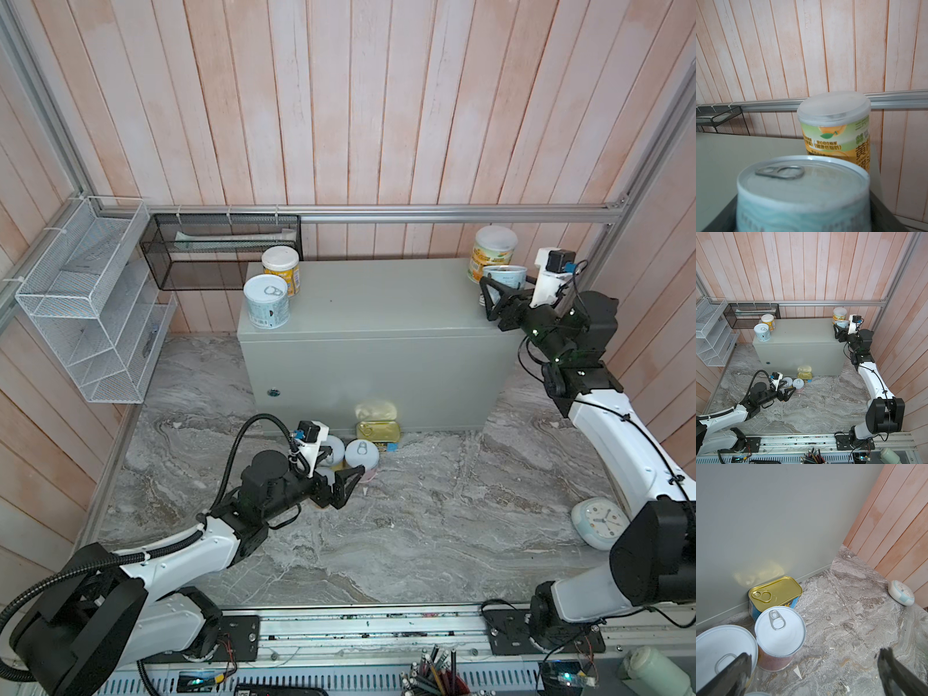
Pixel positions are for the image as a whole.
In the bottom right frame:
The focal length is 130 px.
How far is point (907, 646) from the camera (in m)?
0.352
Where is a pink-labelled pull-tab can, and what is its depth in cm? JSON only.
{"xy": [779, 634], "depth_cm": 18.7}
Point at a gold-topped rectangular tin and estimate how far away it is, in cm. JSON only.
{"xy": [774, 592], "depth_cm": 24.7}
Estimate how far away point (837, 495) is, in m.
0.239
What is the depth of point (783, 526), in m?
0.193
